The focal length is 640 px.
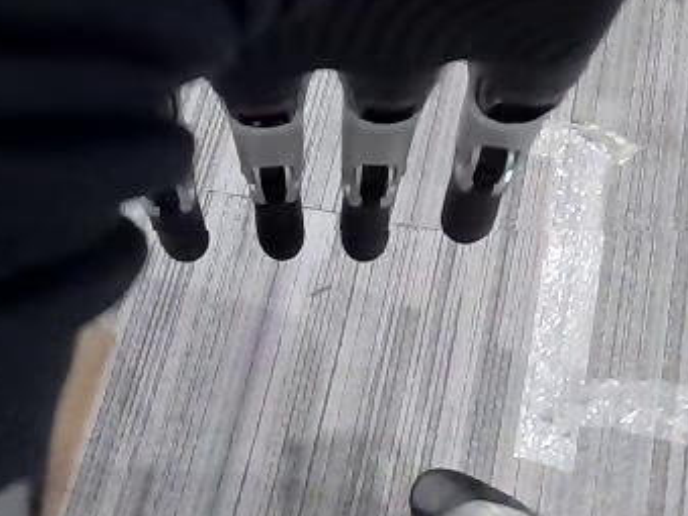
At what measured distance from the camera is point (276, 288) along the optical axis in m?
0.66

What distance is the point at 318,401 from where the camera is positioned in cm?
61.3

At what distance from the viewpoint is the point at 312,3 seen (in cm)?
8.2

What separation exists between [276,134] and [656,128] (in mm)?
672

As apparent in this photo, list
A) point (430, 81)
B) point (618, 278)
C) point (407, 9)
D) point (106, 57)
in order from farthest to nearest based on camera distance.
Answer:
point (618, 278) → point (430, 81) → point (407, 9) → point (106, 57)

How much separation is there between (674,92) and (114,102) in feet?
2.54

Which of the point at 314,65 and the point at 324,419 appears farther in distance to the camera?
the point at 324,419

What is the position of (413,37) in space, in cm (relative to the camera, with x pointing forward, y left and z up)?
(9.4, -0.9, 3.0)

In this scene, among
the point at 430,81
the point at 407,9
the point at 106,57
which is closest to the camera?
the point at 106,57

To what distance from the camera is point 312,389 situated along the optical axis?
24.32 inches

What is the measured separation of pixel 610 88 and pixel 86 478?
0.68 m

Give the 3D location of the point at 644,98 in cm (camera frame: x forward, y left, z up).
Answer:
(73.0, -31.0, 16.1)

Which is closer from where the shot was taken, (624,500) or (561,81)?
(561,81)

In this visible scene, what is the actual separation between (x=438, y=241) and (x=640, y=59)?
11.73 inches

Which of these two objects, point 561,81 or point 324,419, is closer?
point 561,81

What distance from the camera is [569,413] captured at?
60.2cm

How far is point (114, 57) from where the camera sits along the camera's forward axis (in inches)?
2.42

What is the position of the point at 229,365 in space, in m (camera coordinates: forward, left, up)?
(0.629, 0.115, -0.109)

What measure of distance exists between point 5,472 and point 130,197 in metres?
0.04

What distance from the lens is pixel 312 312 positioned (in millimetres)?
648

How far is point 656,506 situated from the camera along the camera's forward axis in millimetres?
568

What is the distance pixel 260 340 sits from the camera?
0.64 meters

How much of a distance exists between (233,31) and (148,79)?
1.1 centimetres
